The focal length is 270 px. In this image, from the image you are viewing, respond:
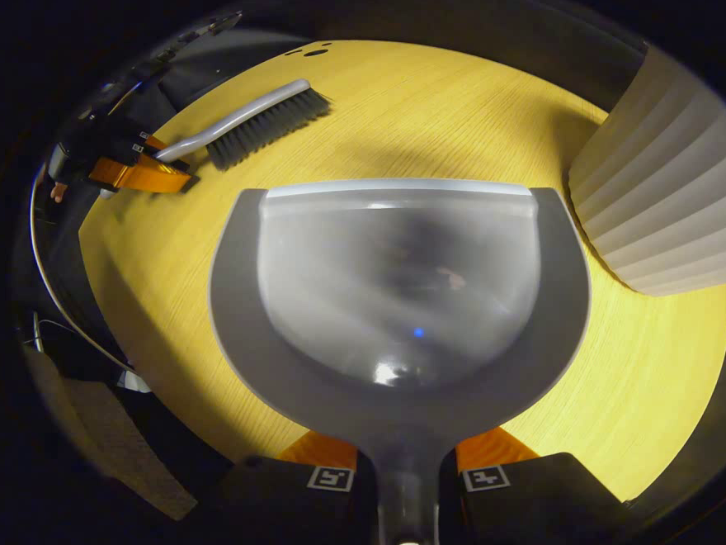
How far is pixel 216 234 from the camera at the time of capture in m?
0.203

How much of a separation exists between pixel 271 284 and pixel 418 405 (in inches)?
4.49

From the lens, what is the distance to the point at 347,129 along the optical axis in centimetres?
22.3

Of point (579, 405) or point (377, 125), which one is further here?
point (377, 125)

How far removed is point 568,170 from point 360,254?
234mm

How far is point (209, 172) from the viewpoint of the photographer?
0.753 ft

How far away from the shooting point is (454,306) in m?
0.142

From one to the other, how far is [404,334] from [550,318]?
83mm

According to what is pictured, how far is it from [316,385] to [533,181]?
0.806 feet

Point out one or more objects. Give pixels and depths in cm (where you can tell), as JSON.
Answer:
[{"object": "white ribbed garbage bin", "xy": [681, 223]}, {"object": "grey dustpan", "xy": [402, 306], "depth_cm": 14.6}]

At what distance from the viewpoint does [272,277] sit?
0.513 ft

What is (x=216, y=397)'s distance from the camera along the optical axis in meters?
0.164

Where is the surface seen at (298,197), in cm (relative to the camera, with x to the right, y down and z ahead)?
(-4.2, -5.3, 15.8)

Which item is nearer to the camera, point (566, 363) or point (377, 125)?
point (566, 363)

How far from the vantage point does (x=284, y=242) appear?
160 mm

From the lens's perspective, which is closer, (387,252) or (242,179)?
(387,252)

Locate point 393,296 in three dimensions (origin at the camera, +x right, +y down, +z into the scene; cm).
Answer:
(1.7, 1.6, 14.8)

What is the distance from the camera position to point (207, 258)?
0.650ft
